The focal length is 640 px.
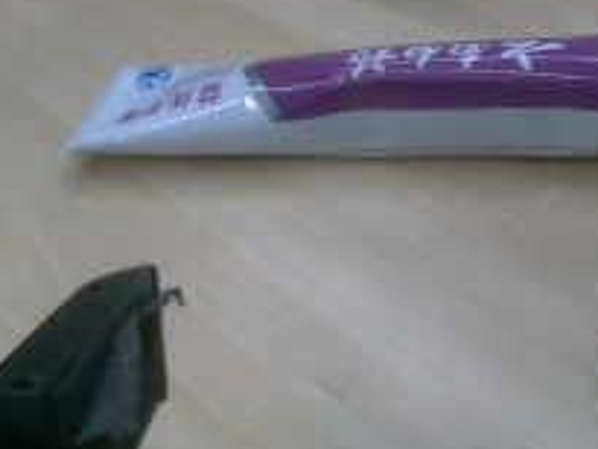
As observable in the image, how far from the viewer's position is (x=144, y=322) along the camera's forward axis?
9.2cm

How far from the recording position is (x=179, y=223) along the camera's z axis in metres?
0.194

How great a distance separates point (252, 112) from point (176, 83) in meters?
0.043

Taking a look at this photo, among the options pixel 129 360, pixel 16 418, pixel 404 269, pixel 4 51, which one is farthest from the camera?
pixel 4 51

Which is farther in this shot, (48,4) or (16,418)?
(48,4)

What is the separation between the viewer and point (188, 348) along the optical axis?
0.544 feet

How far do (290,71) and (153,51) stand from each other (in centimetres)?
9.2

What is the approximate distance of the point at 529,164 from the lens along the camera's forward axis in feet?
0.586

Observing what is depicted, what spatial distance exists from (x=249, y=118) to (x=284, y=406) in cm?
8.2

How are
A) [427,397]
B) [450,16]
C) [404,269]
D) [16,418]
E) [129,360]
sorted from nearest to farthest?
[16,418] → [129,360] → [427,397] → [404,269] → [450,16]

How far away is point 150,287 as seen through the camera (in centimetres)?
9.7

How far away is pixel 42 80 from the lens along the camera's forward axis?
0.256m

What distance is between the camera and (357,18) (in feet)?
0.776

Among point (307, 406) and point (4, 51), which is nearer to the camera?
point (307, 406)

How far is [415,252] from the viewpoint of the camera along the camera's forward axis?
169 mm

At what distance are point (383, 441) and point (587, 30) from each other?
152 mm

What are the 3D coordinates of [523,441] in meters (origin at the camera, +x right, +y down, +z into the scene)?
(0.049, 0.047, 0.133)

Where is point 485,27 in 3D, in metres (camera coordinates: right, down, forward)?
(0.064, -0.067, 0.218)

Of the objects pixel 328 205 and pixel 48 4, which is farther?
pixel 48 4

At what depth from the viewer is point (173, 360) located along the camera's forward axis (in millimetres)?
165

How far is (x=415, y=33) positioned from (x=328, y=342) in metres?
0.122

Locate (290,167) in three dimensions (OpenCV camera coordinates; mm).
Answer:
(-2, -17, 198)

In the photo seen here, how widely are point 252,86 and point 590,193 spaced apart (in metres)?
0.098
